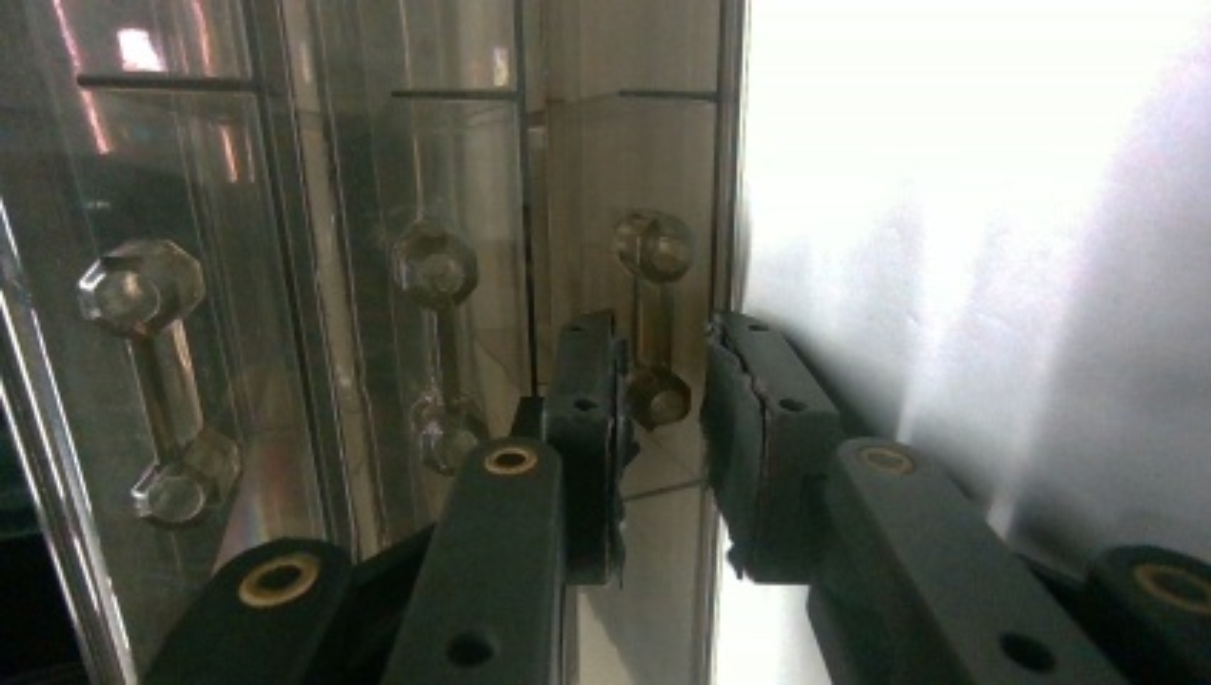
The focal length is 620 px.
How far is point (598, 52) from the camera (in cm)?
8.0
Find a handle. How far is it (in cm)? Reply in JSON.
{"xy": [141, 283], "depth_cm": 6.5}
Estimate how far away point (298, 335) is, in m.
0.076
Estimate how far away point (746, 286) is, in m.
0.093
